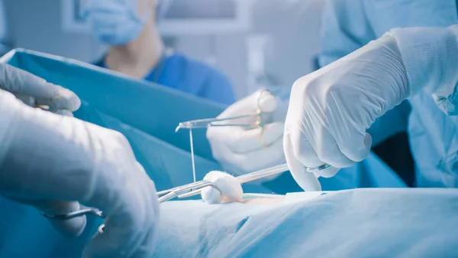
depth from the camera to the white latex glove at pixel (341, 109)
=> approximately 65.7 cm
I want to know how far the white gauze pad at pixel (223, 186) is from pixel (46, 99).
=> approximately 23.7 cm
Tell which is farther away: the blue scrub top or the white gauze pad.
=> the blue scrub top
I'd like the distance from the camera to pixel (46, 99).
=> approximately 74.6 cm
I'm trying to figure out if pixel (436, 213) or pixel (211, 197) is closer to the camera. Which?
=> pixel (436, 213)
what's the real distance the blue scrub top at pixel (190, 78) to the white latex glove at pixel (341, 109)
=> approximately 73.6 cm
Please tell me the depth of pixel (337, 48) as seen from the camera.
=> approximately 106.6 cm
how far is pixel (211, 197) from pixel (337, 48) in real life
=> approximately 46.8 cm
